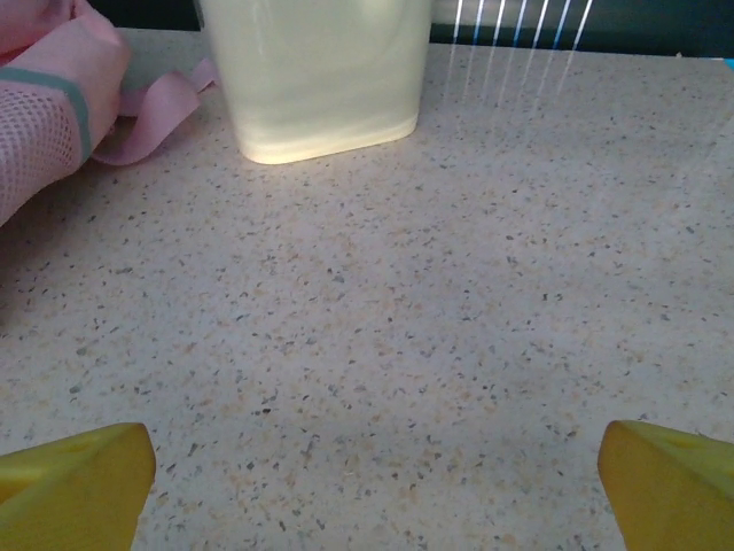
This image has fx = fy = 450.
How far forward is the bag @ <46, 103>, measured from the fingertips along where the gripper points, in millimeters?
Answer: about 139 millimeters
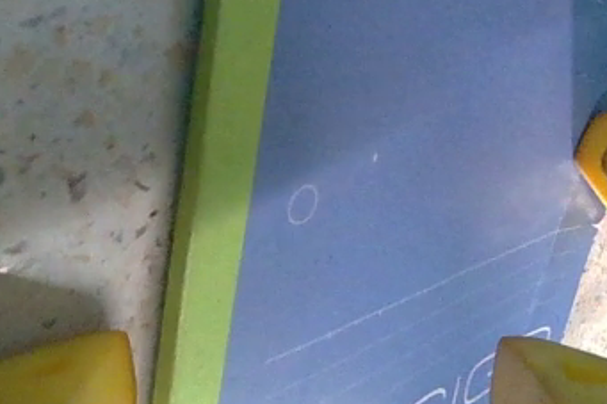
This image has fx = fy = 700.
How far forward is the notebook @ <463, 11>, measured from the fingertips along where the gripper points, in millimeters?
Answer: about 53 millimeters
